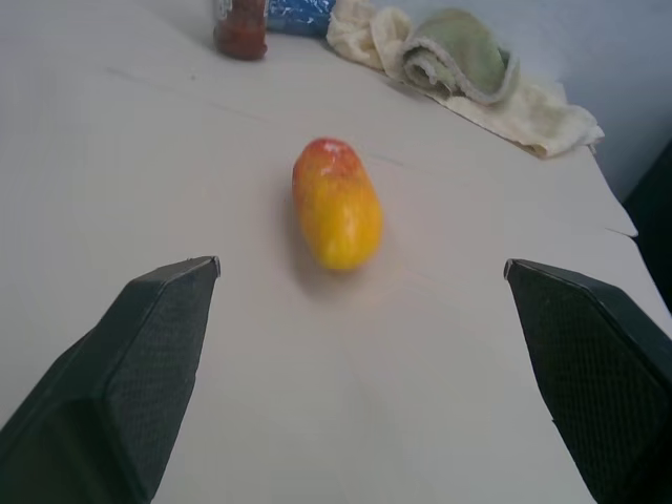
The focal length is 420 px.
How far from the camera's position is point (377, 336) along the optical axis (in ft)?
0.76

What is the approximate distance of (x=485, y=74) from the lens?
1.695 ft

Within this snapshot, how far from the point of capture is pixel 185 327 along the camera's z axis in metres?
0.08

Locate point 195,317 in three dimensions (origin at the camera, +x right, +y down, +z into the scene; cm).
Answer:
(-2.8, 1.4, 8.6)

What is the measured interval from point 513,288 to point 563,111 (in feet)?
1.74

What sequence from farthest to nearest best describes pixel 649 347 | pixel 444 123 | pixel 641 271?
pixel 444 123
pixel 641 271
pixel 649 347

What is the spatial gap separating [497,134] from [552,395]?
47.9cm

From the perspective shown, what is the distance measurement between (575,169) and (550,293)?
484 millimetres

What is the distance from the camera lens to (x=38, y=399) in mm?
53

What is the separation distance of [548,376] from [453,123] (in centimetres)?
45.7

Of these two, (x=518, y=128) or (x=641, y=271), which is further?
(x=518, y=128)

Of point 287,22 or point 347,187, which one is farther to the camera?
point 287,22

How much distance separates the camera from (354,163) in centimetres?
26.8

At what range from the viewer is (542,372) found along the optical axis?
0.279 ft

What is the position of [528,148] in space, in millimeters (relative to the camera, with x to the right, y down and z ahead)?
(237, -123, 492)

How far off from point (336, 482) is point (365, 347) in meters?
0.07

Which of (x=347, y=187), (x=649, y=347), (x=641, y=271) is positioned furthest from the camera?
(x=641, y=271)

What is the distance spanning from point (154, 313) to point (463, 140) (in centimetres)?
46.0

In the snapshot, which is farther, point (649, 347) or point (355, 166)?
point (355, 166)

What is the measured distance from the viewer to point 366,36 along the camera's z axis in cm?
54.7

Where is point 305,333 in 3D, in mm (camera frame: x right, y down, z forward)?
(-13, 44, 223)

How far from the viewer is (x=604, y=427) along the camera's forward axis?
0.07 meters

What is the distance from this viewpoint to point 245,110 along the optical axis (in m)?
0.38
